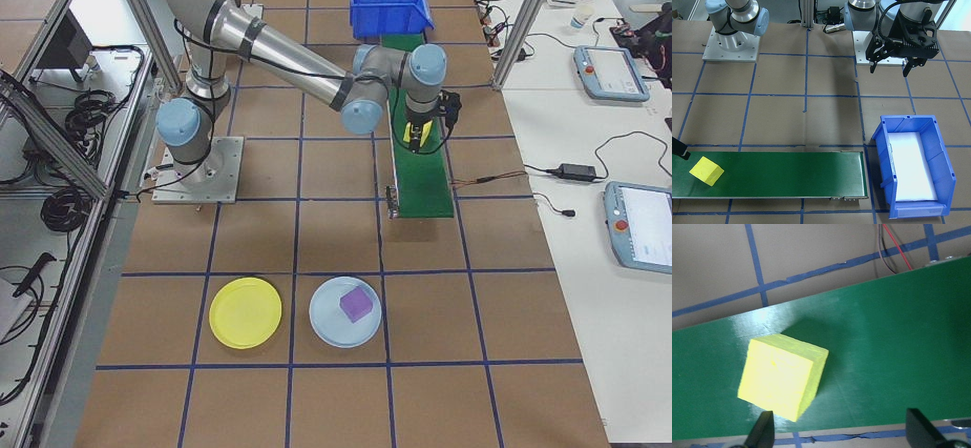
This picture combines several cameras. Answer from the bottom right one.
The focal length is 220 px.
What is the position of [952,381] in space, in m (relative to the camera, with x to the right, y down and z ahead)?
(0.125, 0.044, 0.208)

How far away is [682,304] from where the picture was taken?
36.9 cm

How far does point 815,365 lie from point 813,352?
2.0cm

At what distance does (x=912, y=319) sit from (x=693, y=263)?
348 mm

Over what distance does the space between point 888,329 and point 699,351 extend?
239mm

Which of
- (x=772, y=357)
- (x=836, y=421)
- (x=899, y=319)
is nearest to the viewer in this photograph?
(x=772, y=357)

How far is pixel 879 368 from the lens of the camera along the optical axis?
22.5 cm

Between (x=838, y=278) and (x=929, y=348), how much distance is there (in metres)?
0.149

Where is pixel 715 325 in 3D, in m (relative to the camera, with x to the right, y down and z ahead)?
(-0.135, -0.013, 0.271)

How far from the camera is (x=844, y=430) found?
0.318 m

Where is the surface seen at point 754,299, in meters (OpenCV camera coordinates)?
(-0.106, -0.056, 0.331)

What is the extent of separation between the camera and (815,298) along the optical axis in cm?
23.5

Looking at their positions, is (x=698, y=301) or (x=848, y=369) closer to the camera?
(x=848, y=369)

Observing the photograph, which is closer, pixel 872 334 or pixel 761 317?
pixel 872 334

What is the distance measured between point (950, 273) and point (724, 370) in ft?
0.903

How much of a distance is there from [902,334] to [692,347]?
0.861ft

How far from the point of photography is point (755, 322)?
0.256m

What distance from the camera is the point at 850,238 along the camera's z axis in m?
0.287

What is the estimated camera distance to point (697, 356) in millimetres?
286

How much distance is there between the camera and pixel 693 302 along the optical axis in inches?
14.28

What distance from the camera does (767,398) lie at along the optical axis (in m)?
0.199

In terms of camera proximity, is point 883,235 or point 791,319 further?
point 883,235

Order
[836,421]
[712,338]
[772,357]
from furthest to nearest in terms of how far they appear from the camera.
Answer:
[712,338] > [836,421] > [772,357]
